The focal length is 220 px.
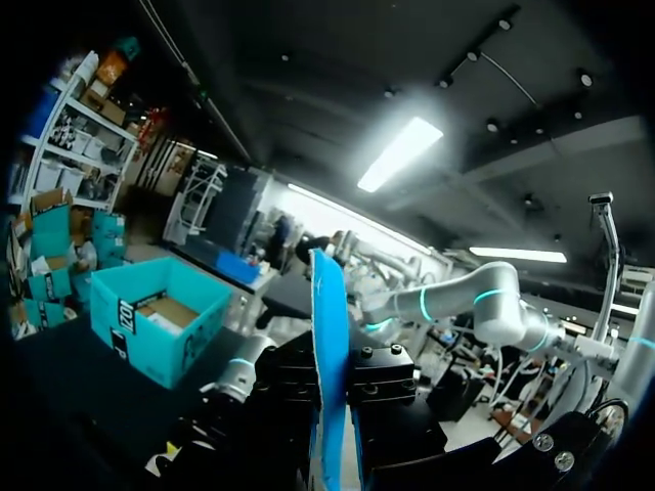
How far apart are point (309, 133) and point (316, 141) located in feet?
0.683

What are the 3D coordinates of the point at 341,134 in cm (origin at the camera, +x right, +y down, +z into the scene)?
(11.4, -174.5, 287.9)

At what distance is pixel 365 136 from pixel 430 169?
1037 millimetres

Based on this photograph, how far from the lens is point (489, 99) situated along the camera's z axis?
1198 mm

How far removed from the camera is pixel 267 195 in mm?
4464

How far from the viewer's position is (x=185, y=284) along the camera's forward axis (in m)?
0.643

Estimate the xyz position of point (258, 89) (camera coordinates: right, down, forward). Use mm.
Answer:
(-1083, -2342, 2325)

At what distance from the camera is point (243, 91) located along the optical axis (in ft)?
7.897

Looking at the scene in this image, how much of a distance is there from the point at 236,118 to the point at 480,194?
434.4 centimetres

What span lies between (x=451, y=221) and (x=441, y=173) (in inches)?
60.30

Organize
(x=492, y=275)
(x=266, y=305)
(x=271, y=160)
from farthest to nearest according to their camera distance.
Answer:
(x=271, y=160), (x=266, y=305), (x=492, y=275)

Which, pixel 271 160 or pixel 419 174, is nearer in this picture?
pixel 419 174

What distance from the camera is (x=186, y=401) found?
11.72 inches

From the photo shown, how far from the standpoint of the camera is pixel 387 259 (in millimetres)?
1421

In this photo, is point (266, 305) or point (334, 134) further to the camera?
point (334, 134)

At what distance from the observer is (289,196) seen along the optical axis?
14.758ft

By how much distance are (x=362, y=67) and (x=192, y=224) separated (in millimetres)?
3551

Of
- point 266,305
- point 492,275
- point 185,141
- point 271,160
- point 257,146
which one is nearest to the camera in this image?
point 492,275

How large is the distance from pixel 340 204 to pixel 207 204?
2.666 m

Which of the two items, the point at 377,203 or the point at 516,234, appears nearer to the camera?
the point at 516,234

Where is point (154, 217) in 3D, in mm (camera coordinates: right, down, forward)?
(-3453, -668, 3058)

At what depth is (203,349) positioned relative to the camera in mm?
506

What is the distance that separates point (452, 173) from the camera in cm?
249.1
